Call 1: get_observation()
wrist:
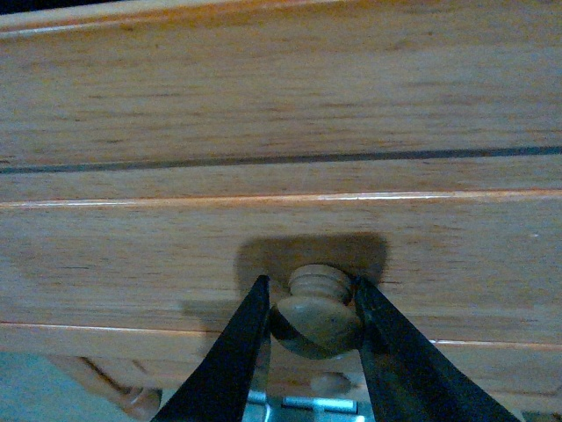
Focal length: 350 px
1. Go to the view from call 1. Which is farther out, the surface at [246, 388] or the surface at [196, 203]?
the surface at [196, 203]
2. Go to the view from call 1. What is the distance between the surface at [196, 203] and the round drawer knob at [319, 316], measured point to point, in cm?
4.0 centimeters
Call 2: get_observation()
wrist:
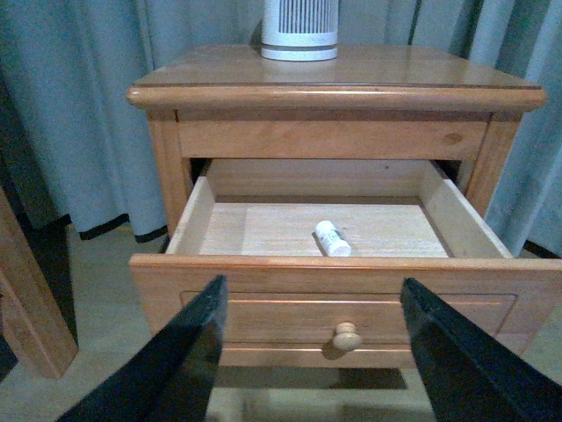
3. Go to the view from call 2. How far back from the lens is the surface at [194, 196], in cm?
41.2 centimeters
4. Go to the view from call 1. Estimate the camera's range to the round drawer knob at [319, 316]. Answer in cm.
8.4 centimeters
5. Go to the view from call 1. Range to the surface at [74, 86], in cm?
6.7 centimeters
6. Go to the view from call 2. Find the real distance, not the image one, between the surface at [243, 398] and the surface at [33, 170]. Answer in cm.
72.3 centimeters
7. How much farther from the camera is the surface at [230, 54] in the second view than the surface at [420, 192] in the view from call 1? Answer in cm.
52.4 centimeters
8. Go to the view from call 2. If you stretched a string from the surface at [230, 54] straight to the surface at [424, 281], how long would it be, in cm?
49.8 centimeters
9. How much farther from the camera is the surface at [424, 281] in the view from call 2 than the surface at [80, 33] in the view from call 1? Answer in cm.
23.0 centimeters
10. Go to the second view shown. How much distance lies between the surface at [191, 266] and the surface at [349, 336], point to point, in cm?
15.3 centimeters
